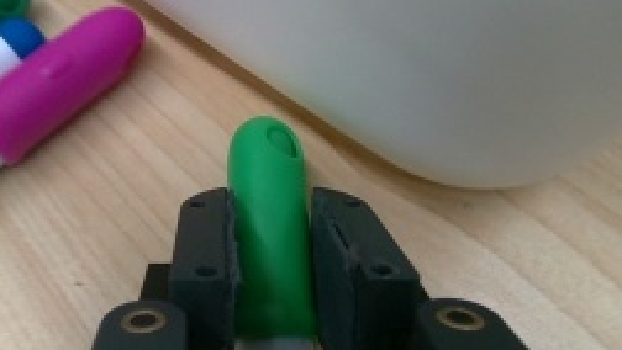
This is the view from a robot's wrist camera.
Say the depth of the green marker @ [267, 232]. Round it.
0.09 m

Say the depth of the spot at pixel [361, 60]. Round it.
0.10 m

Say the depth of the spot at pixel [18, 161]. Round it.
0.12 m

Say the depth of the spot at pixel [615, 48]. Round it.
0.08 m

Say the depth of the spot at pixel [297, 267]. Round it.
0.09 m

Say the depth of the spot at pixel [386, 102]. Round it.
0.10 m

